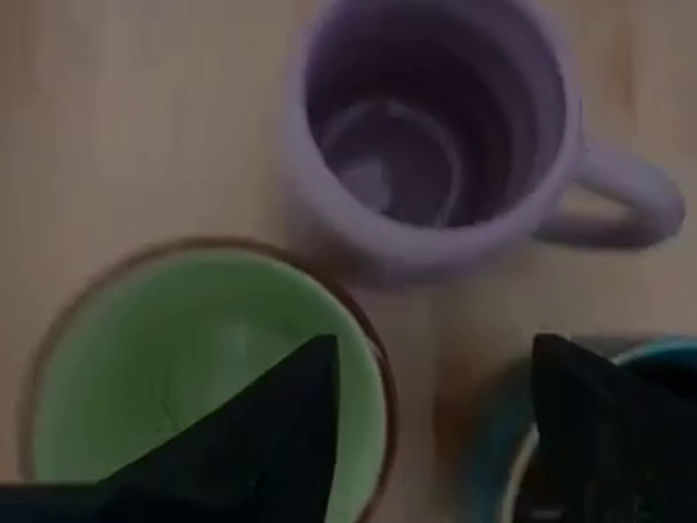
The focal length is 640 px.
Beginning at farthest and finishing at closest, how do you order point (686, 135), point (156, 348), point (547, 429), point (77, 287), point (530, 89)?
1. point (686, 135)
2. point (77, 287)
3. point (530, 89)
4. point (156, 348)
5. point (547, 429)

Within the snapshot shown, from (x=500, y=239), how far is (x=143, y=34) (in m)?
0.182

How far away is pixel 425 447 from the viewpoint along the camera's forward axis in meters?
0.264

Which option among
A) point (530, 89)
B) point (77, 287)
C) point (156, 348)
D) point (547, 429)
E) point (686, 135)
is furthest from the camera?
point (686, 135)

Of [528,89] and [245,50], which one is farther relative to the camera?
[245,50]

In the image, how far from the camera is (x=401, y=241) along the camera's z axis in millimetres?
163

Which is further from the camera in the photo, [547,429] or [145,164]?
[145,164]

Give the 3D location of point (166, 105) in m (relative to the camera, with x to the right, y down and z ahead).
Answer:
(-0.074, -0.064, 0.264)

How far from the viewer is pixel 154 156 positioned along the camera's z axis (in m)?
0.262

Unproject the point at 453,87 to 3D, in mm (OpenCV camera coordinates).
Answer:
(37, -61, 221)

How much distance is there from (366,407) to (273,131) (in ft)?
0.468

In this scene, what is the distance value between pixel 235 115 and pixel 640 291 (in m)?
0.191

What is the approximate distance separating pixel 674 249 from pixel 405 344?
0.131m

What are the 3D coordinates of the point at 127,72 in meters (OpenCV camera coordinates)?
(-0.089, -0.077, 0.264)

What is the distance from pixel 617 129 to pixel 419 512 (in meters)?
0.188

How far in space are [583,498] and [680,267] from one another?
0.231 meters

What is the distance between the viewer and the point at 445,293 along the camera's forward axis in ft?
0.882

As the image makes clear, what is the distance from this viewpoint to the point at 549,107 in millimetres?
183

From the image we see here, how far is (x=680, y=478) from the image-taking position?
0.200 ft

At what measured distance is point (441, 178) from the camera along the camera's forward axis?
25.8 centimetres

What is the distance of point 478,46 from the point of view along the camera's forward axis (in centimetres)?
19.3

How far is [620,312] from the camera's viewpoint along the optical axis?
276 mm
